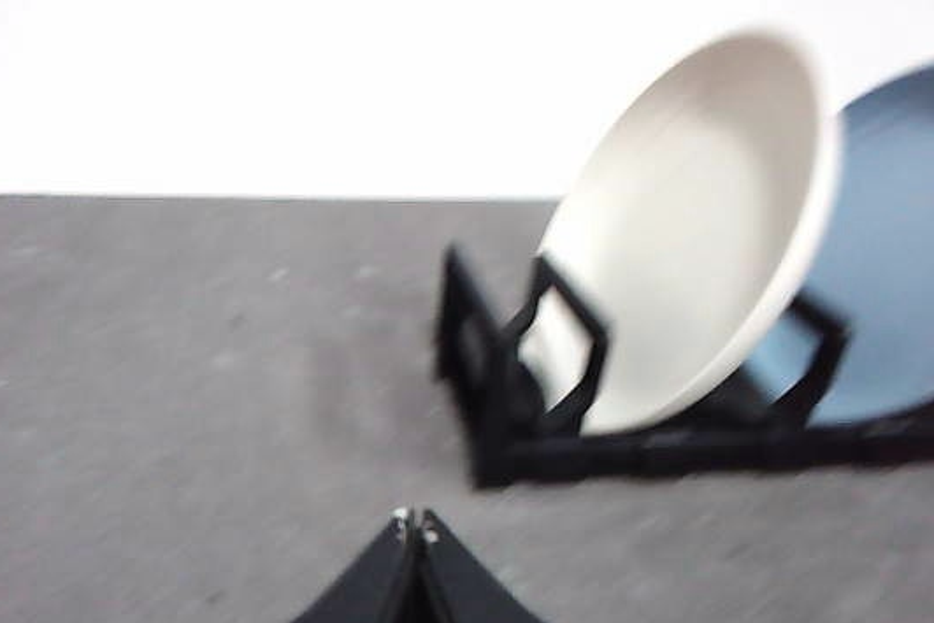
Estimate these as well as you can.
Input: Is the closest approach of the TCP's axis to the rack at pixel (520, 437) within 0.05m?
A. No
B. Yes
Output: A. No
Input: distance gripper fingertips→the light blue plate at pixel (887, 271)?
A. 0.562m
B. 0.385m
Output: B. 0.385m
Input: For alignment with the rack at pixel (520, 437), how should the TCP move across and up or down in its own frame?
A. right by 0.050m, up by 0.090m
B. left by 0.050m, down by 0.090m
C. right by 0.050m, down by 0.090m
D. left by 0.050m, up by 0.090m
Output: C. right by 0.050m, down by 0.090m
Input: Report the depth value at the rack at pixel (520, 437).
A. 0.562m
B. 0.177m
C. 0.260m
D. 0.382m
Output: D. 0.382m
